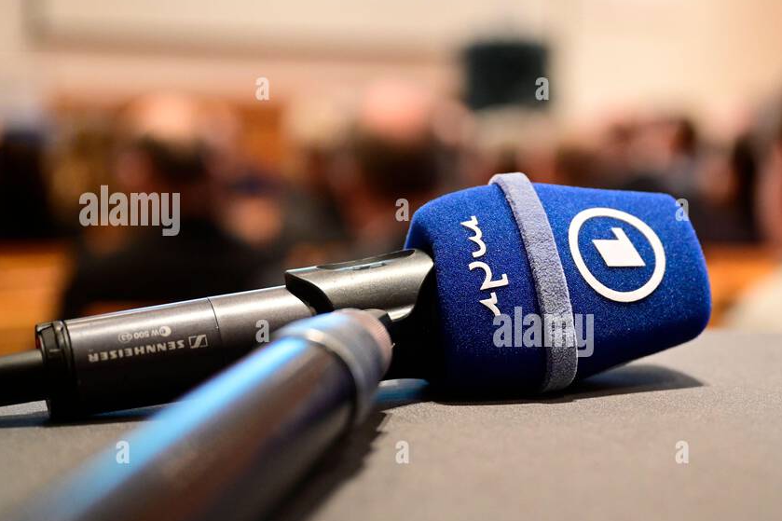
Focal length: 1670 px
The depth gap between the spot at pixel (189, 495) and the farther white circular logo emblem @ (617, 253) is 209 mm.
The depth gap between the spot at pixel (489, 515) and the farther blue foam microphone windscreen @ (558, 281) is 130 mm.
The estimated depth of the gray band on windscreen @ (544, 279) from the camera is 642 mm.
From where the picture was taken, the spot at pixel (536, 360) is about 644 mm away.
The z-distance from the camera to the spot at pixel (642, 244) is 683 mm.
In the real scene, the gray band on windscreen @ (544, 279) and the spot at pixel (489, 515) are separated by 151 mm, point to point.
